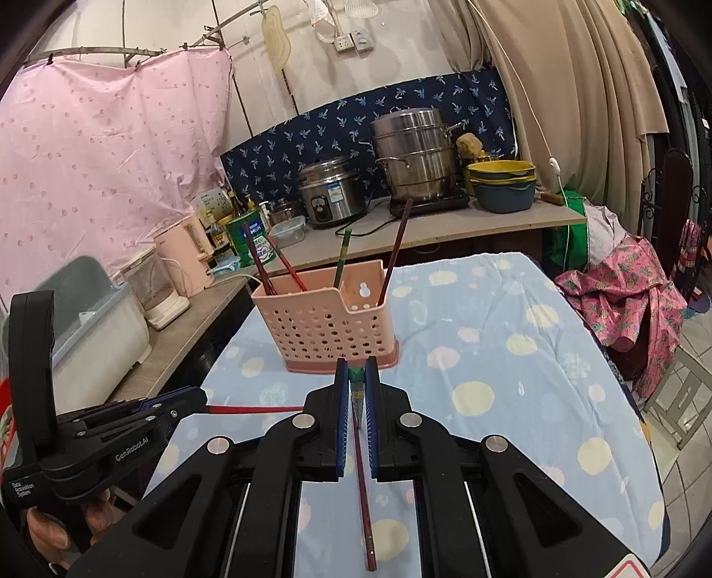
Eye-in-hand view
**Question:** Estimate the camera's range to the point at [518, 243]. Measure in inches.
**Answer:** Roughly 31 inches

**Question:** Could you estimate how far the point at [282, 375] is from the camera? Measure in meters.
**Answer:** Roughly 0.44 meters

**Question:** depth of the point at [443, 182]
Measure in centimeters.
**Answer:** Roughly 85 centimeters

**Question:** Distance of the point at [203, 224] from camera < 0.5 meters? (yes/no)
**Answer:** No

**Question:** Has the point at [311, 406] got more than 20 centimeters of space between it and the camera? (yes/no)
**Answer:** No

